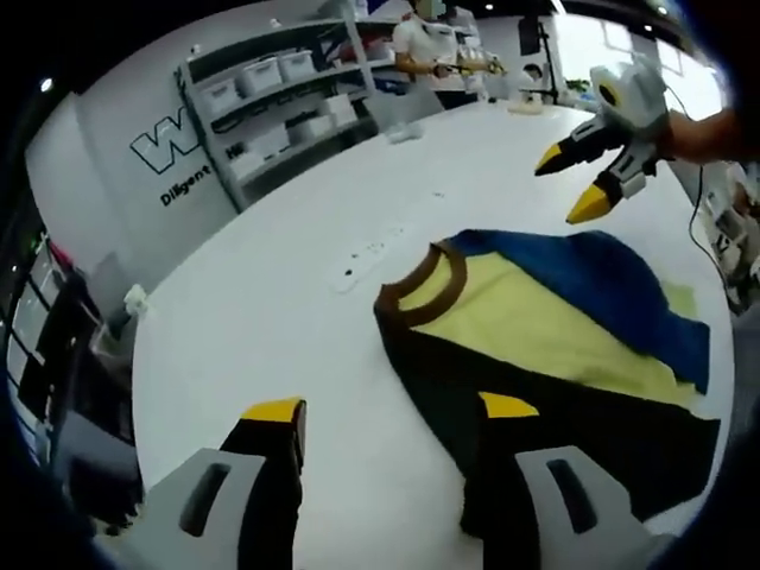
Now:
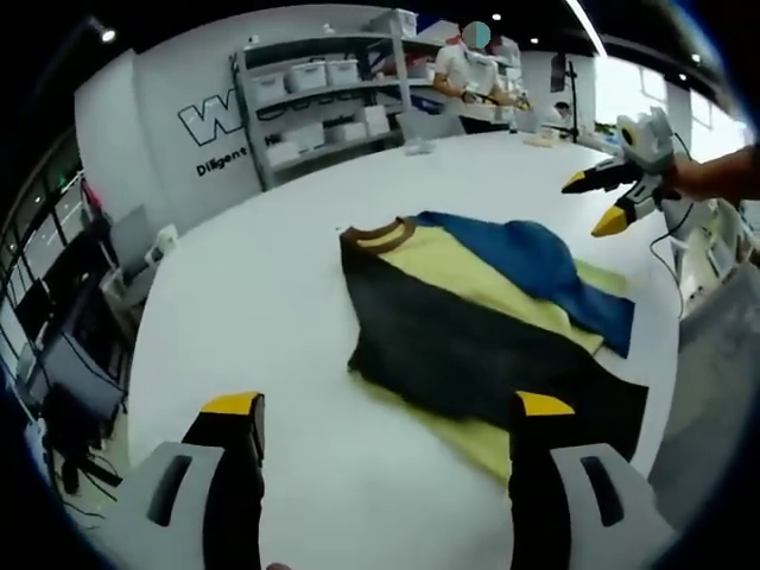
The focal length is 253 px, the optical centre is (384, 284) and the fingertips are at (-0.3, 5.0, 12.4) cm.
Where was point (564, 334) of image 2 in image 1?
[676, 401]
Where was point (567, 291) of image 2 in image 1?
[666, 336]
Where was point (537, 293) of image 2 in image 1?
[644, 350]
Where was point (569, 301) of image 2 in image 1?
[669, 348]
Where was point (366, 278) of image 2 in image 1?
[434, 385]
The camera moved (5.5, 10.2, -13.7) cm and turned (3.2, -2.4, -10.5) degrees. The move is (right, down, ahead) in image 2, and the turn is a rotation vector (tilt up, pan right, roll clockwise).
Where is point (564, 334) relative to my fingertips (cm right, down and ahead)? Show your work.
Match in image 1: (676, 401)
Lens distortion: too large to triangulate
Depth ≈ 19.9 cm
Right of the camera ≈ 17.7 cm
Down from the camera ≈ 4.9 cm
From the fingertips = (right, down, depth) - fingertips = (17.7, 4.9, 19.9) - (-0.3, 5.0, 12.4) = (18.0, -0.1, 7.5) cm
Would the fingertips close on that exact spot? no
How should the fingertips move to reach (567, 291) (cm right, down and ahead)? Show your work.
Match in image 1: (666, 336)
Lens distortion: too large to triangulate
Depth ≈ 23.7 cm
Right of the camera ≈ 21.1 cm
Down from the camera ≈ 0.8 cm
From the fingertips = (right, down, depth) - fingertips = (21.1, 0.8, 23.7) - (-0.3, 5.0, 12.4) = (21.4, -4.2, 11.3) cm
Would the fingertips close on that exact spot? no
